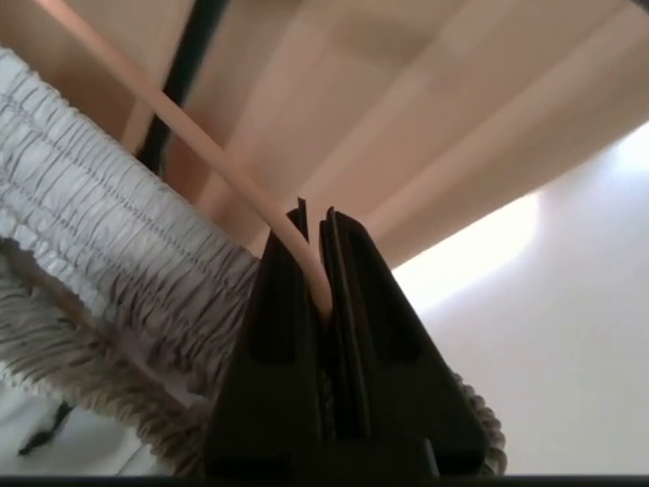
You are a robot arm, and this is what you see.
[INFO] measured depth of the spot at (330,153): 81.5 cm
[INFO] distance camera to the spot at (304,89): 69.1 cm
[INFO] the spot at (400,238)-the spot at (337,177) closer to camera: the spot at (337,177)
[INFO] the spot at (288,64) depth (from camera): 65.1 cm
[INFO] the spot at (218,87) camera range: 68.4 cm
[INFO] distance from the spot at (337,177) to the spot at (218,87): 29.6 cm
